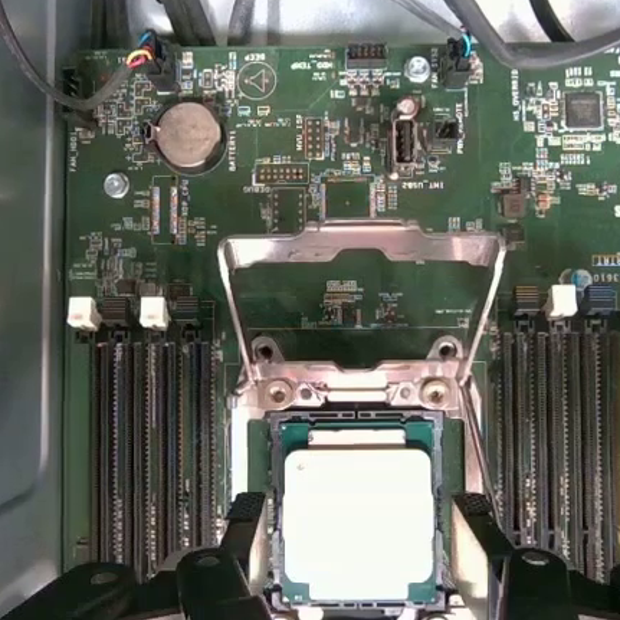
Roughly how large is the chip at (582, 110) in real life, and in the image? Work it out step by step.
True span ≈ 1.2 cm
Opposite edges: (564, 110), (602, 110)
Span in pixels = 602 − 564 = 38 px
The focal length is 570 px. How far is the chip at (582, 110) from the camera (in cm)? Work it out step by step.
Depth = focal length × true span ÷ span in pixels = 570 × 1.2 ÷ 38 = 18.0 cm
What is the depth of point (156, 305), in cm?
15.9
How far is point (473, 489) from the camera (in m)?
0.170
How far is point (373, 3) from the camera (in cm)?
19.3
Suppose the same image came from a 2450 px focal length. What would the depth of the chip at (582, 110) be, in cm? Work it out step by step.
Depth = focal length × true span ÷ span in pixels = 2450 × 1.2 ÷ 38 = 77.4 cm
